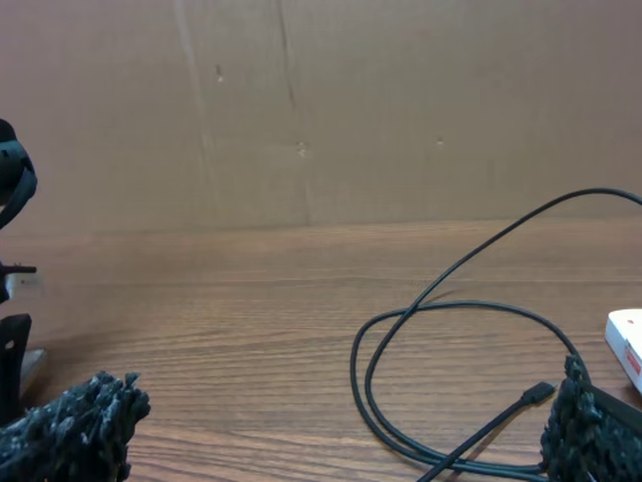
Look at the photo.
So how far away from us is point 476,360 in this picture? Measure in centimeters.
Looks like 35.5 cm.
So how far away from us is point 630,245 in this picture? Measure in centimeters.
Looks like 48.1 cm.
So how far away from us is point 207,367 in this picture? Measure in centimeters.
Looks like 39.8 cm.
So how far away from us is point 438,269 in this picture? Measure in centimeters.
Looks like 49.5 cm.
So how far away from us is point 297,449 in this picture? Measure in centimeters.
Looks like 30.5 cm.
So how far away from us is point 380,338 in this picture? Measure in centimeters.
Looks like 39.9 cm.
